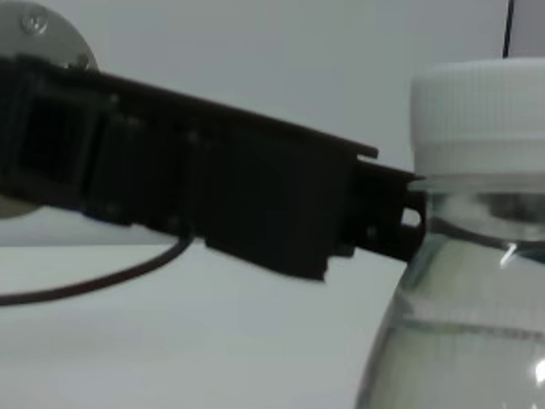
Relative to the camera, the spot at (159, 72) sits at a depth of 76.6 cm.
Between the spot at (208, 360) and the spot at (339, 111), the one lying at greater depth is the spot at (339, 111).
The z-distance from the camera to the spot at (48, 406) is 53.1 cm.
